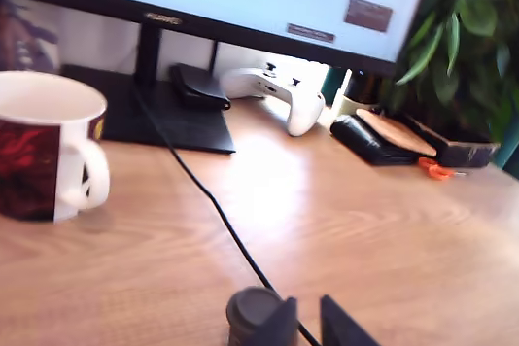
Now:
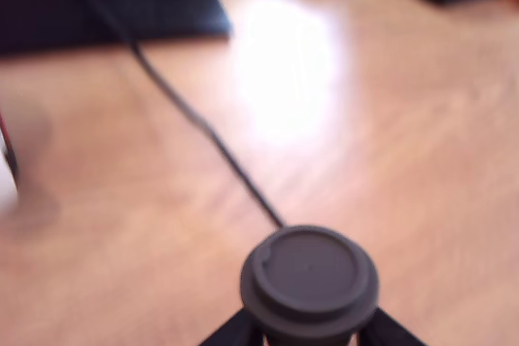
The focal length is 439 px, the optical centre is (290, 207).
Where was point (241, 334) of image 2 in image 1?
on the gripper
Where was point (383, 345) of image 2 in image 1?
on the gripper
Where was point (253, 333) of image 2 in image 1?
on the gripper
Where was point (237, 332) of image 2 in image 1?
on the gripper
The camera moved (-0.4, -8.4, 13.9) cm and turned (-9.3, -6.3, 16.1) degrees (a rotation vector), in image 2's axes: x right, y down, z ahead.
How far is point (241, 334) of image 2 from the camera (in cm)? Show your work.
Match in image 1: it moves with the camera, so can't triangulate
Depth ≈ 10.4 cm
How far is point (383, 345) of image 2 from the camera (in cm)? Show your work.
Match in image 1: it moves with the camera, so can't triangulate
Depth ≈ 9.8 cm
